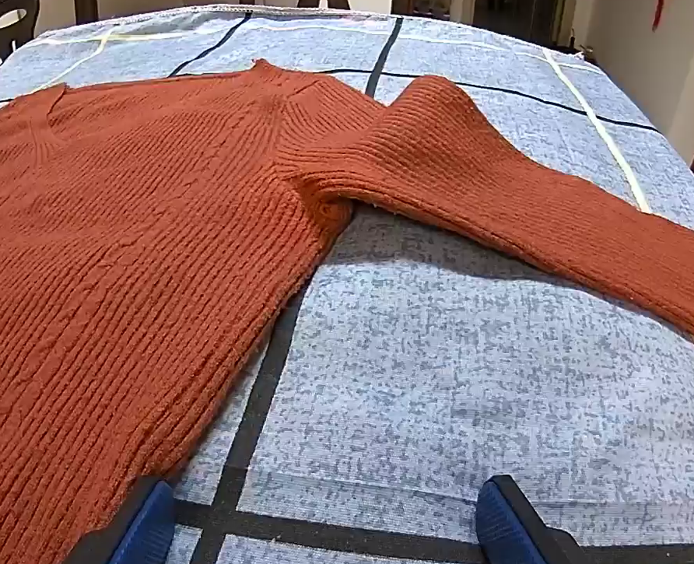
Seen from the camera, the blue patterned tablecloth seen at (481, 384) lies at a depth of 5.4in.
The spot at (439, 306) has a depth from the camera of 6.3in.
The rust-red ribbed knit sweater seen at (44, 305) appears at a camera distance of 5.8in.
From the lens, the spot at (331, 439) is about 4.8in away.
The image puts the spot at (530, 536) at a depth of 3.2in.
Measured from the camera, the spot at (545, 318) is 6.2in away.
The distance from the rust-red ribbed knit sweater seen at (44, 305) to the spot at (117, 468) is 2.9in.
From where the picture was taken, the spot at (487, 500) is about 4.0in away.
